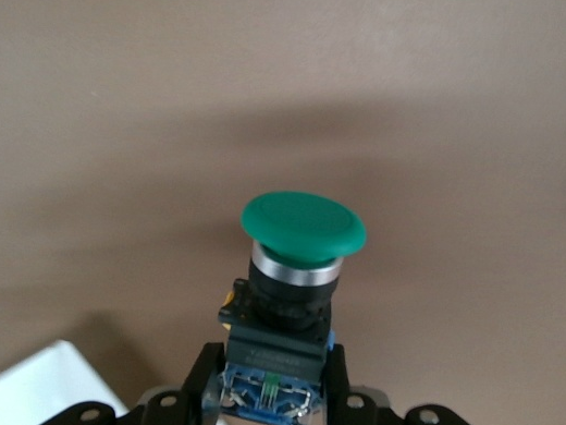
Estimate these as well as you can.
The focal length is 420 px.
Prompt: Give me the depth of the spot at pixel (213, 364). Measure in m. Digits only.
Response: 0.14

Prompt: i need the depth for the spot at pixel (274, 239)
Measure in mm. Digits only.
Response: 123

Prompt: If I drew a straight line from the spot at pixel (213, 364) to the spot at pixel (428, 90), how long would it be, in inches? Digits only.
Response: 10

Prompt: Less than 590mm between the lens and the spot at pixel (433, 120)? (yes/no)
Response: yes

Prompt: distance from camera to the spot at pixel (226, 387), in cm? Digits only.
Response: 14

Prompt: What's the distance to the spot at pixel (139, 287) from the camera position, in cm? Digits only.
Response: 41

